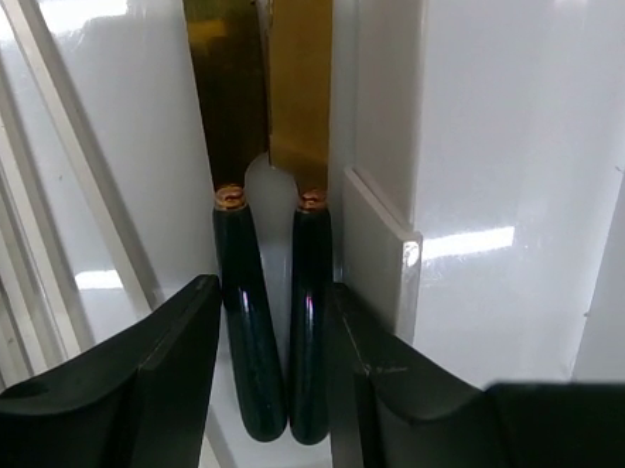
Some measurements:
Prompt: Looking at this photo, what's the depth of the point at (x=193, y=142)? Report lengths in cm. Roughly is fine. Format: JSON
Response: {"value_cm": 13}

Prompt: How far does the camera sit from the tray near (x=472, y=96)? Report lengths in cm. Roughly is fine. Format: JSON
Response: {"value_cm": 14}

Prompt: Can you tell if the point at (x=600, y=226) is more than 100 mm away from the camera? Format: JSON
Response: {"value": true}

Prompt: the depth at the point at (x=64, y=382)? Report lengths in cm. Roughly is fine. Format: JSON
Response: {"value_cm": 8}

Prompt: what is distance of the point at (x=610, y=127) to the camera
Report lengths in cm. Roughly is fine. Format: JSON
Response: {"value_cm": 15}

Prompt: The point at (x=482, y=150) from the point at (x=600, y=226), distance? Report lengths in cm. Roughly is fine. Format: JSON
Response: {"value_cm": 5}

